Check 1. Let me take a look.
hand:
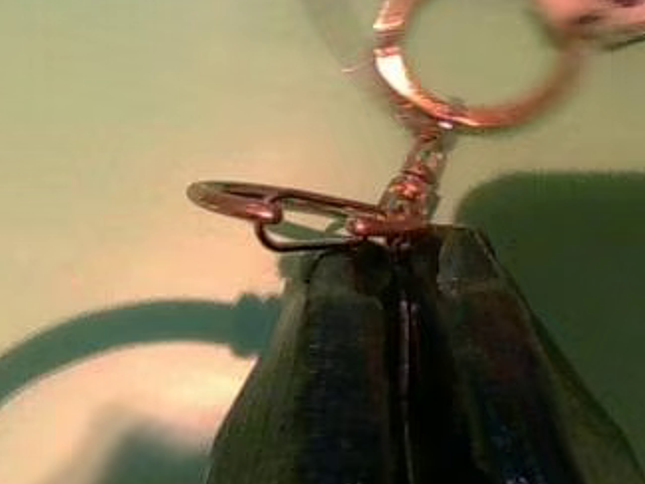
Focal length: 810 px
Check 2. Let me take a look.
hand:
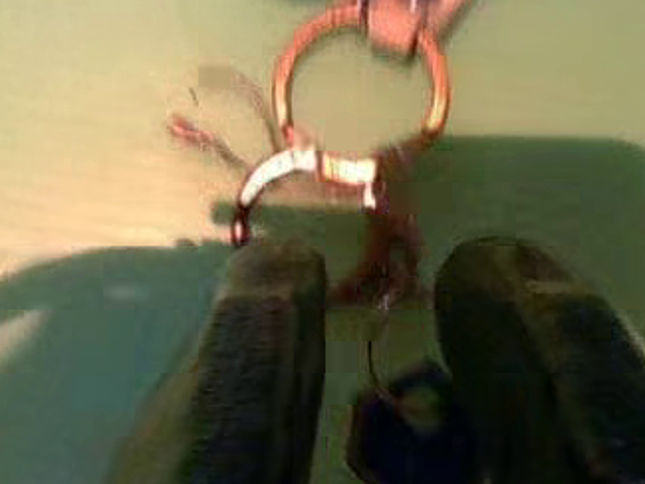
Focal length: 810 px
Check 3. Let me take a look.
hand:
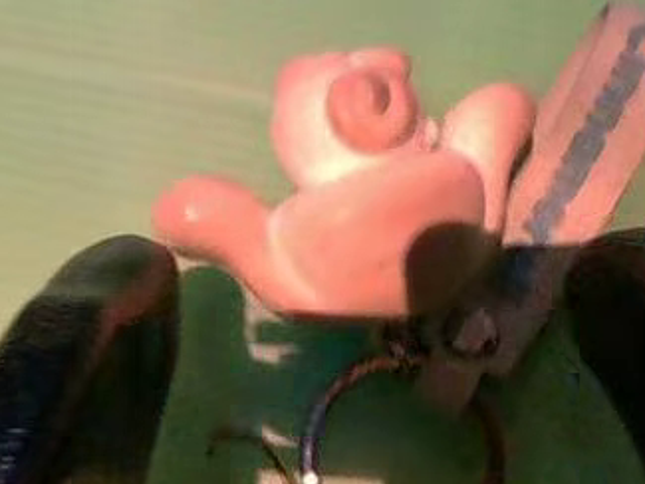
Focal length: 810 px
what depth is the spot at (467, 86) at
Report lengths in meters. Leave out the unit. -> 0.126
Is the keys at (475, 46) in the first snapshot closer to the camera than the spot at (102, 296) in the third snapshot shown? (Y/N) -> N
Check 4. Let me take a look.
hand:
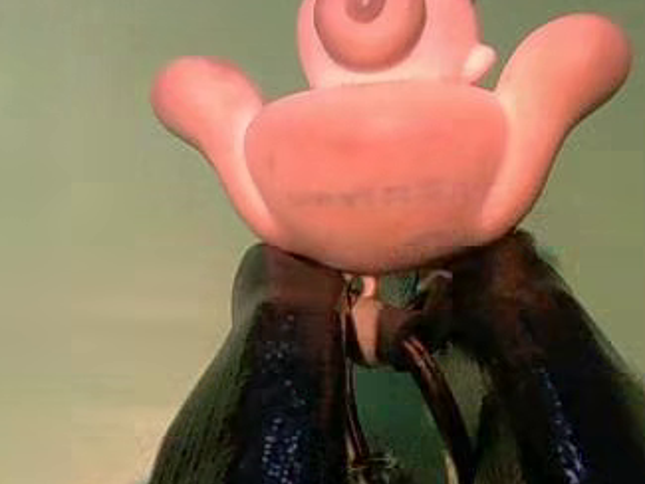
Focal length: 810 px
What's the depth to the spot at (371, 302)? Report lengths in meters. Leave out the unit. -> 0.094
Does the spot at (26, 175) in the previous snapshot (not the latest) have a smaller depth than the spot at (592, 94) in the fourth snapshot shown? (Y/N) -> N
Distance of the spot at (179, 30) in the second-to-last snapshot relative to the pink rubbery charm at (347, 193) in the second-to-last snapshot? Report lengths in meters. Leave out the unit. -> 0.055
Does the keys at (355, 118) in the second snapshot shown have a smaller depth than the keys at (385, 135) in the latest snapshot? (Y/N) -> N
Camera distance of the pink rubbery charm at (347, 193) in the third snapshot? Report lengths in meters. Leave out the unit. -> 0.094
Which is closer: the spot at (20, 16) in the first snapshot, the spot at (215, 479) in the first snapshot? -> spot at (215, 479) in the first snapshot
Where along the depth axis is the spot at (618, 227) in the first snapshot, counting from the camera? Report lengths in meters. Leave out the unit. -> 0.113
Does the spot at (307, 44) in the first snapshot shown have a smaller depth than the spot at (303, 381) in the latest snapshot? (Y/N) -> N
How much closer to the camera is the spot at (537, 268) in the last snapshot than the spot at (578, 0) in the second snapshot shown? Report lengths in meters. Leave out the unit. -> 0.043
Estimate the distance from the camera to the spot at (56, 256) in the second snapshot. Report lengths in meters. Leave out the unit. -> 0.117
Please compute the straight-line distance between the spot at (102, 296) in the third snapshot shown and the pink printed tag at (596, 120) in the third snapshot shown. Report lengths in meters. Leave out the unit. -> 0.068
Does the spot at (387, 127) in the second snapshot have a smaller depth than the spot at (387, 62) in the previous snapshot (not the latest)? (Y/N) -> N
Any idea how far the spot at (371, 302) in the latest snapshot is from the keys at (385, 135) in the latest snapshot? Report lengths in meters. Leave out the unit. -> 0.021
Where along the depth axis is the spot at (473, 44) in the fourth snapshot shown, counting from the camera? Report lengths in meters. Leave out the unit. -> 0.092
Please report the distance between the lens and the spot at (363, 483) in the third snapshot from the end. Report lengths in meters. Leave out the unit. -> 0.109
